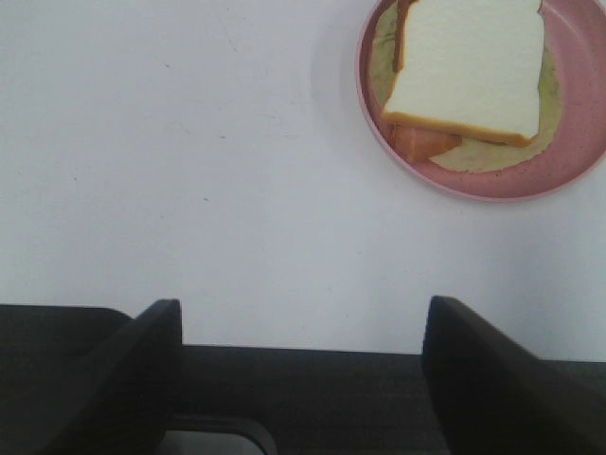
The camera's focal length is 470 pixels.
### How much distance separates the camera from the sandwich seen at (469, 71) (millimetres)? Just the number.
342

### How far away does the spot at (602, 310) sit from the point where this was shot (millimetres)? Just the number.
352

### What's the distance between the sandwich seen at (469, 71) and the spot at (437, 97) (millimetres)? Just the number.
30

### Work out how far the spot at (29, 381) is from the camera's viewpoint. (Unit: millimetres) Just the number.
352

### Compute the depth of the spot at (316, 213) in camera coordinates. (Unit: millimetres) Just the number.
374

